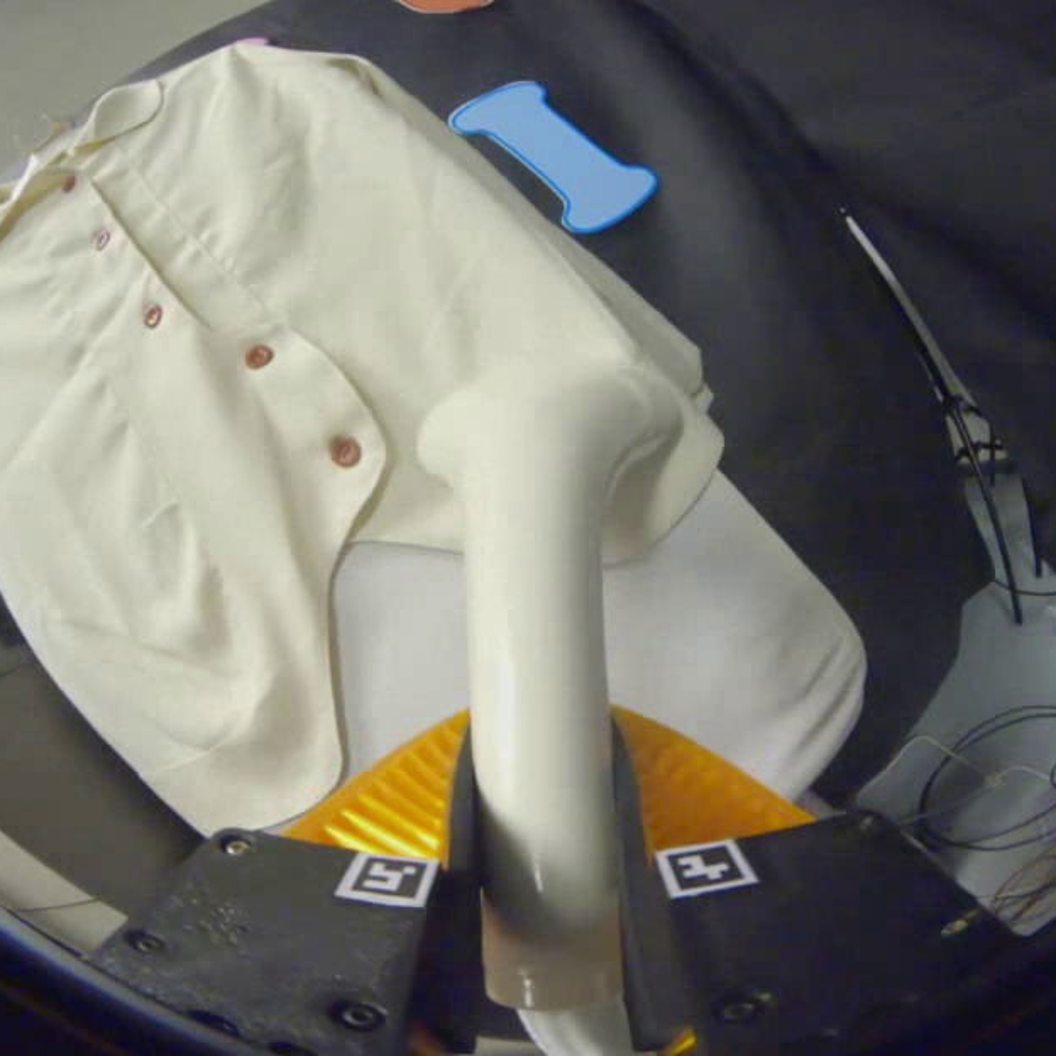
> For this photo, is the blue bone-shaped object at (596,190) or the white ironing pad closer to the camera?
white ironing pad
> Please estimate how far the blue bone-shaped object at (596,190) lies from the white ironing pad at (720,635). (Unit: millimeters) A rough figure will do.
619
